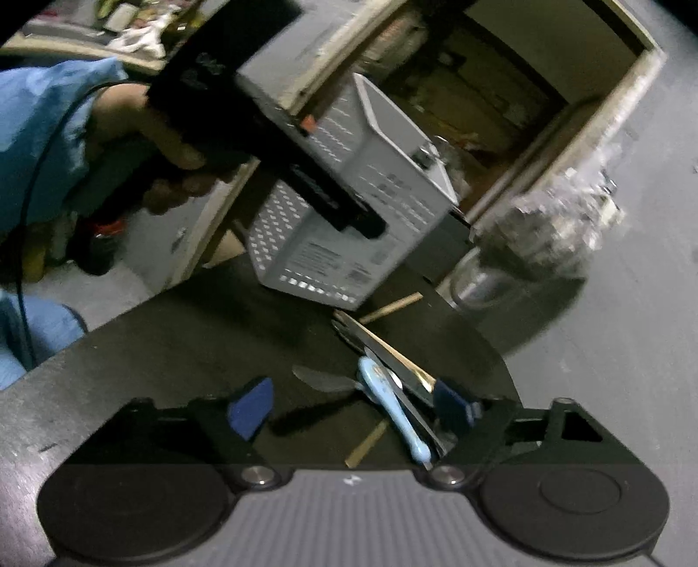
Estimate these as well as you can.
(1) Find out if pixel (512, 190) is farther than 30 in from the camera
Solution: Yes.
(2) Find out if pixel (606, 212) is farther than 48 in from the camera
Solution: No.
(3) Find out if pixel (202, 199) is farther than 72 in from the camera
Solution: No.
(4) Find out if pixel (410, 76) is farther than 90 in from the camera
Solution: No.
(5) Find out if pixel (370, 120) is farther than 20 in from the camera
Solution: No.
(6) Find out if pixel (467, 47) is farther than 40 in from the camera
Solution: Yes.
